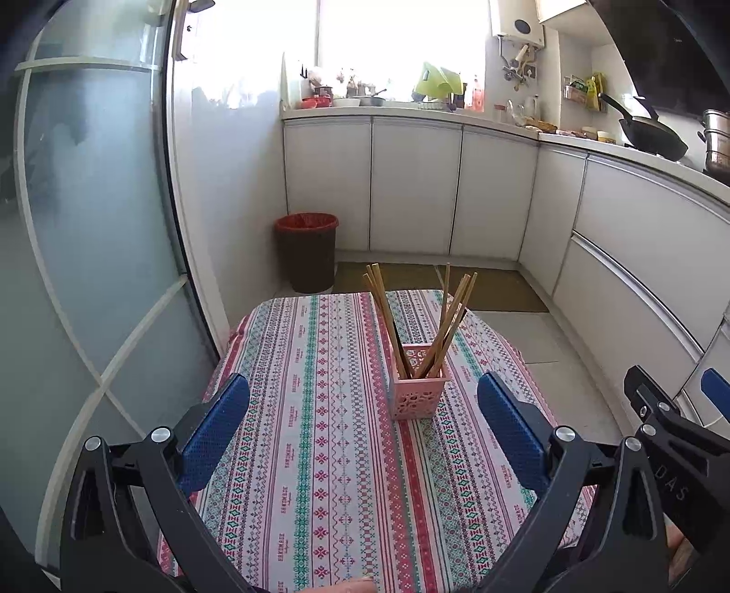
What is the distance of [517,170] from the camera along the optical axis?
1.096 meters

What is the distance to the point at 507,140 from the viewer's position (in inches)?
40.33

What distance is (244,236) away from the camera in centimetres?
84.5

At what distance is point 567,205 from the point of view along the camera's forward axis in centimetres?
87.3

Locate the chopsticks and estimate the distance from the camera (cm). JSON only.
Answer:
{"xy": [440, 344], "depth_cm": 38.2}

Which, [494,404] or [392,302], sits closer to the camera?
[494,404]

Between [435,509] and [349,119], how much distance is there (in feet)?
4.259

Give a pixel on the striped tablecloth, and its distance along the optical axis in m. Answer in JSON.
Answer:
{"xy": [319, 456], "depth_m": 0.352}

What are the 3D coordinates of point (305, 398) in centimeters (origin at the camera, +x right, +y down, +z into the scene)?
(-9.9, 16.8, 44.1)

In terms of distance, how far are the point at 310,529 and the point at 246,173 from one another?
93.2cm

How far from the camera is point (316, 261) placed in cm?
112.9

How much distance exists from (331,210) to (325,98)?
1.925 ft

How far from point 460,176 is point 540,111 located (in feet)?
3.024

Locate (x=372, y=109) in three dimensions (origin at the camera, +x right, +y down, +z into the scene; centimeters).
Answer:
(3.3, -79.7, 99.6)

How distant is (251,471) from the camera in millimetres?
319

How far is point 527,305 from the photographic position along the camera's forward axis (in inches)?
44.70

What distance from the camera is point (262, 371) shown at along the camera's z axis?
488mm

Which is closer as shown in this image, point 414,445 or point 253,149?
point 414,445

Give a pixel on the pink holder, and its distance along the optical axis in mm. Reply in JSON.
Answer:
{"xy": [418, 393], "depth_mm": 373}

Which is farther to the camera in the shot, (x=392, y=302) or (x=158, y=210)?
(x=392, y=302)
